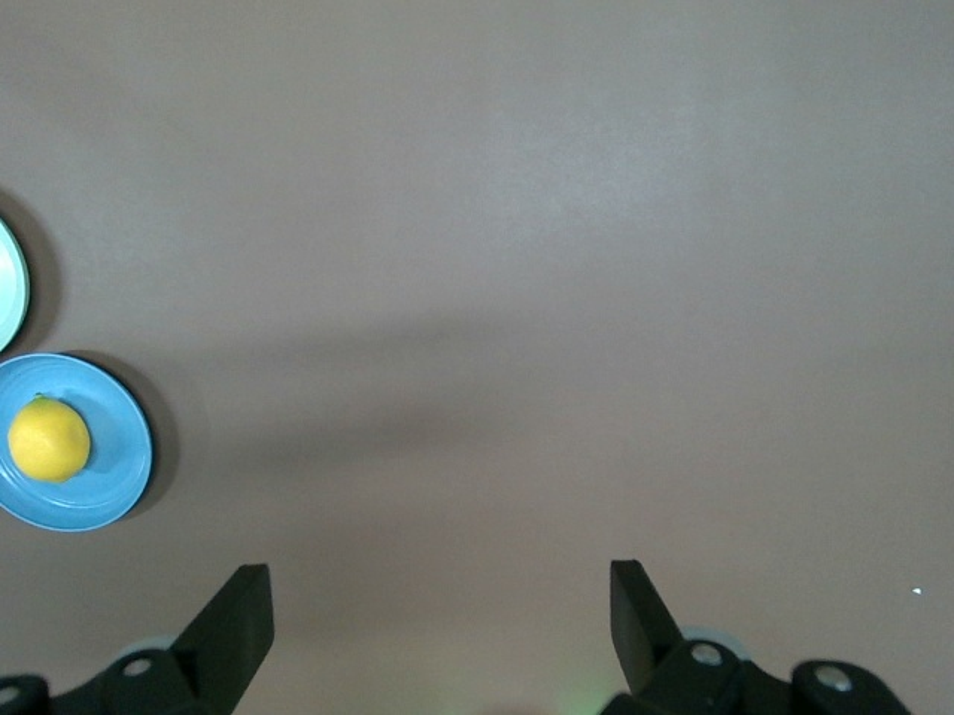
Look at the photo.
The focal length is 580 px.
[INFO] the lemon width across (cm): 8.0
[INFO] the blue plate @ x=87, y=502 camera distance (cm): 63.5
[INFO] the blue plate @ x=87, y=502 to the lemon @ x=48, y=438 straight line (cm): 10.4
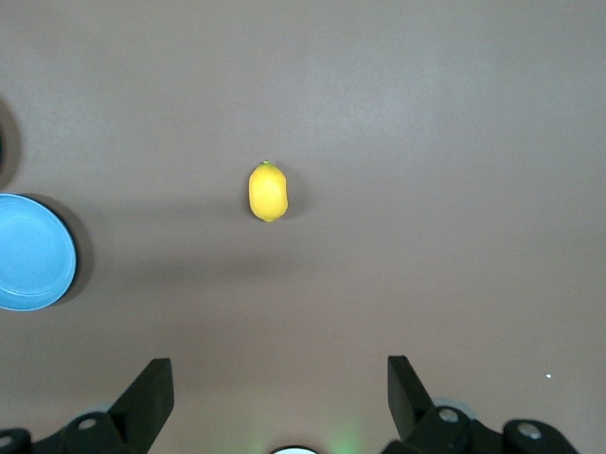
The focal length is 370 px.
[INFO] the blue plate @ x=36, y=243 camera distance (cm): 59.9
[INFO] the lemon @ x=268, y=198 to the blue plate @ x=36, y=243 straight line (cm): 40.1
